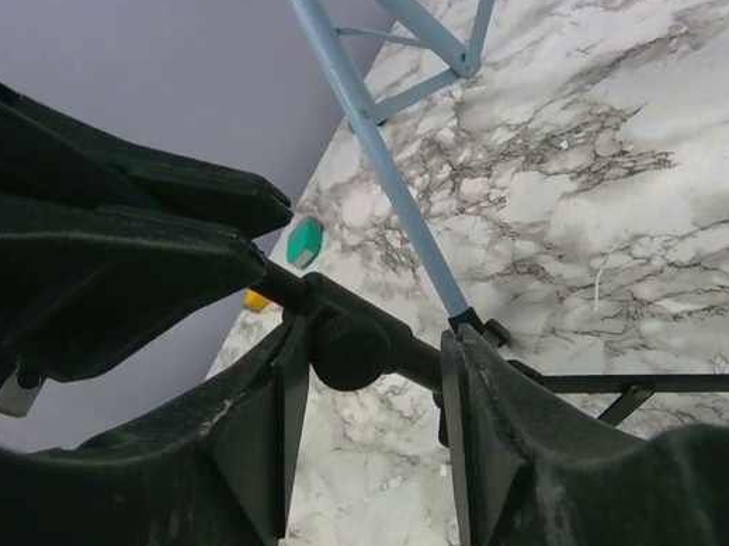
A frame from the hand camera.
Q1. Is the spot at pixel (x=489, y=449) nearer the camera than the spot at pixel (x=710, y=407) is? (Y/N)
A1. Y

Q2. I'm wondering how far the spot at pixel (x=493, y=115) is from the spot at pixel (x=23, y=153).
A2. 387 millimetres

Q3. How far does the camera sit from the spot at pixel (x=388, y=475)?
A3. 349 millimetres

